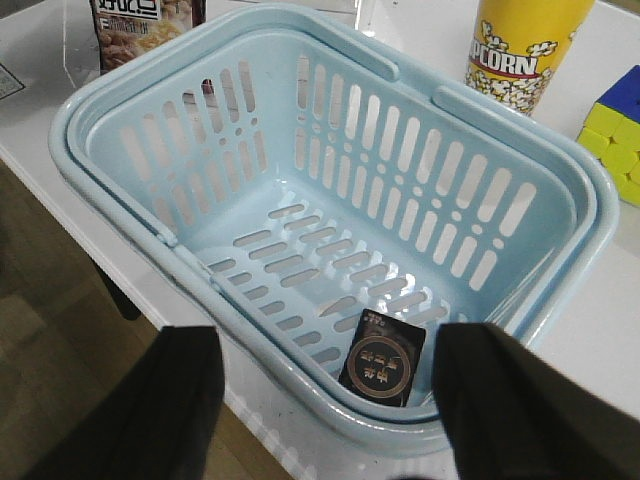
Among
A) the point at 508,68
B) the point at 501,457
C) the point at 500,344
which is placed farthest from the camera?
the point at 508,68

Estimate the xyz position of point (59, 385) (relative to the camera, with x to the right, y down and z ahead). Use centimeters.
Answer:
(-61.1, 37.3, 118.0)

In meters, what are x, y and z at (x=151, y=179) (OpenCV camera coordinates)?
(-0.132, -0.039, 0.395)

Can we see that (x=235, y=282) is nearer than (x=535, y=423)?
No

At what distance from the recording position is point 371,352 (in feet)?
1.256

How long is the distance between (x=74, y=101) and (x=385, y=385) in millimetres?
291

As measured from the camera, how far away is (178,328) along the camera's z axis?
0.111m

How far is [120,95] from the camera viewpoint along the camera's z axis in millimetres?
338

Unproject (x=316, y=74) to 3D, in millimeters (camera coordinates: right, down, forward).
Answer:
(0, -127, 409)

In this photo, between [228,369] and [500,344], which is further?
[228,369]

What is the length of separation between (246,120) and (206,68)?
72 mm

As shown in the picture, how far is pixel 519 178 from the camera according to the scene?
329 millimetres

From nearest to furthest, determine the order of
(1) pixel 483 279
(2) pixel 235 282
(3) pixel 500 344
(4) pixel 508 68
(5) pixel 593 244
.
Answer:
(3) pixel 500 344 → (5) pixel 593 244 → (1) pixel 483 279 → (2) pixel 235 282 → (4) pixel 508 68

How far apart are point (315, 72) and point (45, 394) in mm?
1118

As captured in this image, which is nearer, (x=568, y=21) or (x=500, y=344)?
(x=500, y=344)

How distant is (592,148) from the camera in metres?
0.504

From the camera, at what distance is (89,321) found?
1.281 m

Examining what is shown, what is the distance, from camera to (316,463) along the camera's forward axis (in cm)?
36.8

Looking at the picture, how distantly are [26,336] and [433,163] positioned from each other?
1.248 m

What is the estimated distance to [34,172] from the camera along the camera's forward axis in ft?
1.747

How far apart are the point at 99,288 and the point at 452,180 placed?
1204mm

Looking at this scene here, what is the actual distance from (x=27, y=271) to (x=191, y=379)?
58.96 inches

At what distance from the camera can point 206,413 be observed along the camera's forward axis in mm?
97
